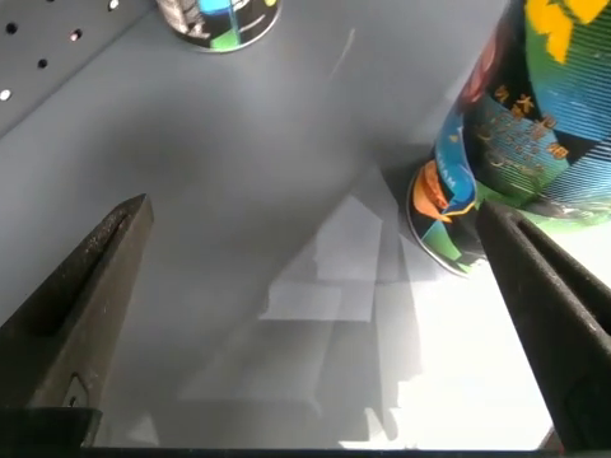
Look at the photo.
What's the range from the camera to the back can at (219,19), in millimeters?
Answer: 189 mm.
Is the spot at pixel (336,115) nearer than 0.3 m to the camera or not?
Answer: Yes.
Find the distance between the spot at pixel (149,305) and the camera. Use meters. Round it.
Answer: 0.16 m.
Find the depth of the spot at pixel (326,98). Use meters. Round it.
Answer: 0.19 m.
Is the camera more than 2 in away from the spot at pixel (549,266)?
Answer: Yes.
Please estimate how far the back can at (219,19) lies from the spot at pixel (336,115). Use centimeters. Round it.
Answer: 7 cm.
